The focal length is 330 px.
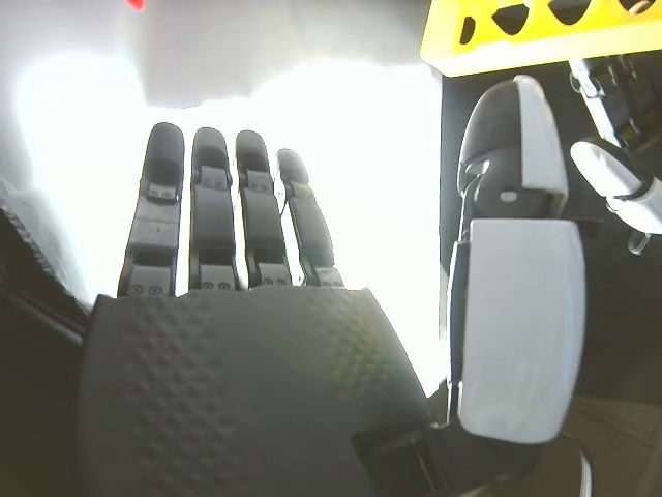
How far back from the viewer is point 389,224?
1.763 feet

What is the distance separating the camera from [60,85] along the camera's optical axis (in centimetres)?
28.3

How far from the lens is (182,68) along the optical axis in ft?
1.11

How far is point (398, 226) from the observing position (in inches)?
21.63

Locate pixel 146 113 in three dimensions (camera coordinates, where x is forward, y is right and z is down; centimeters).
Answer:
(33.0, -19.4, -14.9)

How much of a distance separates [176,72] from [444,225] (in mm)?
479

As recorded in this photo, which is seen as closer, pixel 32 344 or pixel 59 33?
pixel 59 33

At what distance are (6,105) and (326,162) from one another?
32.9cm

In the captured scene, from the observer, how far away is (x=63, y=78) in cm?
28.2

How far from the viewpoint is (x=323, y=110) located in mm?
430

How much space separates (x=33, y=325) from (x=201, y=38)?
406 mm

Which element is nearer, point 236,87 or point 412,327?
point 236,87

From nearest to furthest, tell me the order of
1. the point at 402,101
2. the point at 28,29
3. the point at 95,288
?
the point at 28,29 → the point at 95,288 → the point at 402,101

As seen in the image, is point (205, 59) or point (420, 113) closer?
point (205, 59)

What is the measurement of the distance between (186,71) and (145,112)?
0.203ft

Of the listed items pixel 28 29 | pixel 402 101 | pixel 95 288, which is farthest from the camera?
pixel 402 101

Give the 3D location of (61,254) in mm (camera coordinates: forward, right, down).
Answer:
(328, -282, -4)

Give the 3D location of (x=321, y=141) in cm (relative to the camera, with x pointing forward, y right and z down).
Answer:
(44.0, -1.7, -15.7)

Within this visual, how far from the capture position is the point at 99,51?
0.29m

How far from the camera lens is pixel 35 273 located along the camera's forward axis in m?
0.38

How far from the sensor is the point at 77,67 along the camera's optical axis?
0.29 m

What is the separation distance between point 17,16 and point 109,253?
21.8cm

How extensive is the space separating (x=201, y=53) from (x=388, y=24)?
265 millimetres
